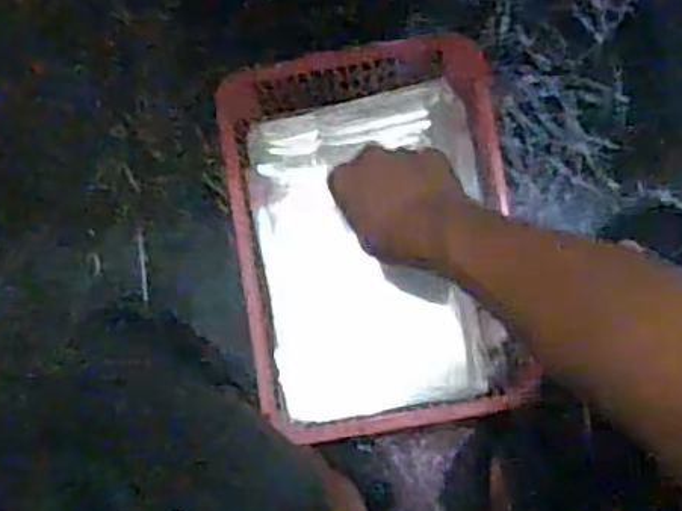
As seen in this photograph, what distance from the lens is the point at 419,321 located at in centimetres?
62.9

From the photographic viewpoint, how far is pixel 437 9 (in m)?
0.69

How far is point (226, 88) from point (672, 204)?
1.158 ft

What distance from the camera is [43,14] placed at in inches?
28.70

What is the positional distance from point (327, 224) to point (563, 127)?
0.688 ft

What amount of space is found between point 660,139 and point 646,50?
0.07 m

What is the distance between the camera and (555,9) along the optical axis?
0.70 meters

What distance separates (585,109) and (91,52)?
40.6cm

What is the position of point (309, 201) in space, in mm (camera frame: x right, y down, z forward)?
(-24, -40, 647)

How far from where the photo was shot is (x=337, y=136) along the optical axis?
0.66 meters

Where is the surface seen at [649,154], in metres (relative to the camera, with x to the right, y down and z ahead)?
(0.243, -0.079, 0.670)

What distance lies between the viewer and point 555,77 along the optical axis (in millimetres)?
691

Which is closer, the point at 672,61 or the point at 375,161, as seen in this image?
the point at 375,161

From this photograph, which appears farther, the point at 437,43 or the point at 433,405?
the point at 437,43

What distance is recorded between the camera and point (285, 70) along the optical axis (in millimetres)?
665

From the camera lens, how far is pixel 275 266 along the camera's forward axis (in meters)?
0.64

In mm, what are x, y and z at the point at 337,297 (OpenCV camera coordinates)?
(-2, 31, 642)

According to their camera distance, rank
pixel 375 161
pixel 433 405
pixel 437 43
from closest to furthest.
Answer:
1. pixel 375 161
2. pixel 433 405
3. pixel 437 43

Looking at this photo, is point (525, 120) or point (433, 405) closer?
point (433, 405)

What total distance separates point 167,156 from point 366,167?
24.5 centimetres

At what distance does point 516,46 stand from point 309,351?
0.30m

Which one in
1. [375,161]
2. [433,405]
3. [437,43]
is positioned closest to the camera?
[375,161]

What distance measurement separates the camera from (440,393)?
0.62 m
